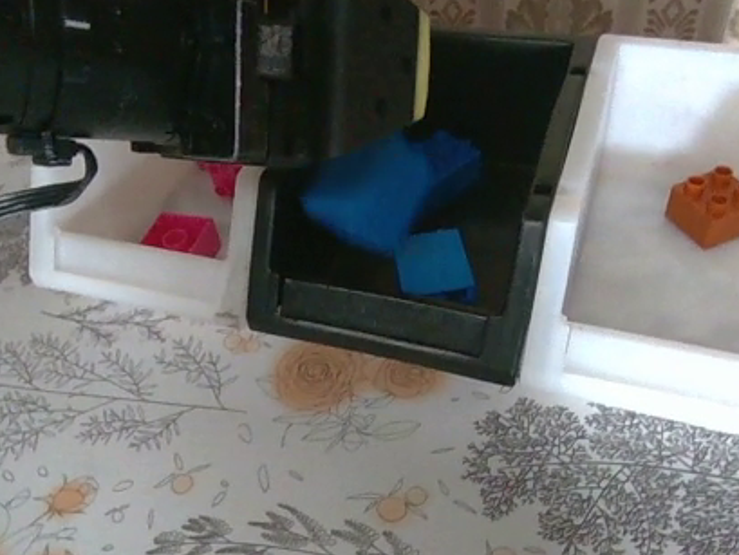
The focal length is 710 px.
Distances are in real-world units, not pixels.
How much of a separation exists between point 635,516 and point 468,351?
0.291 ft

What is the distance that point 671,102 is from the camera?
35.5cm

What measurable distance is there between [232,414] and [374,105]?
0.516ft

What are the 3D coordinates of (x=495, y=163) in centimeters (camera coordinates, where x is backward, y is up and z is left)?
(-41.0, 6.5, -7.2)

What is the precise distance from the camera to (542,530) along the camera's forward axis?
0.261 meters

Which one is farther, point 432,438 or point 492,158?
point 492,158

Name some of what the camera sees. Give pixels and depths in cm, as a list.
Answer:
- adjoining white rectangular plastic tray (709, 382): 25.4 cm

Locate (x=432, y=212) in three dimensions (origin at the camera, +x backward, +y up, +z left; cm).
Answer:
(-38.8, 3.5, -3.4)

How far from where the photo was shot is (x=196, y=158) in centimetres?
22.1

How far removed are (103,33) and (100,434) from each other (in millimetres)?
191

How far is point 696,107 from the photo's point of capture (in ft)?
1.157

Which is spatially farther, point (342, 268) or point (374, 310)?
point (342, 268)

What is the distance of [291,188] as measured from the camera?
0.311 meters

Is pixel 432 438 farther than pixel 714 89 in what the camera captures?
No

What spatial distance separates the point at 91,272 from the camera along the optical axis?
13.33 inches

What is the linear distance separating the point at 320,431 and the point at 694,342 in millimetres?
171

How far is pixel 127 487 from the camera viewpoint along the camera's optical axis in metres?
0.293

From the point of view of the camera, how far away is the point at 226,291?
313mm
